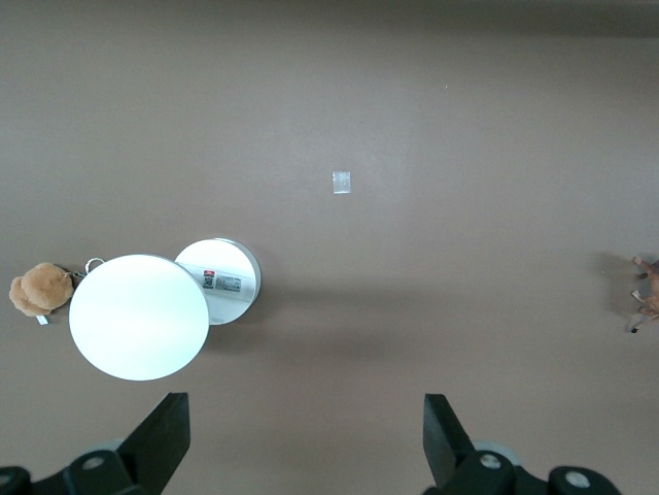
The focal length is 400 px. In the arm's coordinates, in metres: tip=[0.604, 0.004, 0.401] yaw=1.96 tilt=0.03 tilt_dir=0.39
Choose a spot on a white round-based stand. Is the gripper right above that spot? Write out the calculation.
White round-based stand: pixel (218, 282)
Spot straight below the gripper: (325, 261)
Gap right in the picture: about -0.146 m
Gap up in the picture: about -0.021 m
Picture right, in the arm's axes = (cos(yaw), sin(yaw)) = (cos(1.96), sin(1.96)) = (-0.379, 0.925)
Picture up, in the arm's axes = (-sin(yaw), cos(yaw)) = (-0.925, -0.379)
Move = gap right * picture right + gap up * picture up = -0.146 * (-0.379, 0.925) + (-0.021) * (-0.925, -0.379) = (0.075, -0.127) m
Goal = tip + move = (0.604, 0.004) + (0.075, -0.127) = (0.679, -0.123) m
Length of the move = sqrt(0.075^2 + (-0.127)^2) = 0.147 m
Lined up (within 0.02 m)? 0.147 >= 0.02, so no
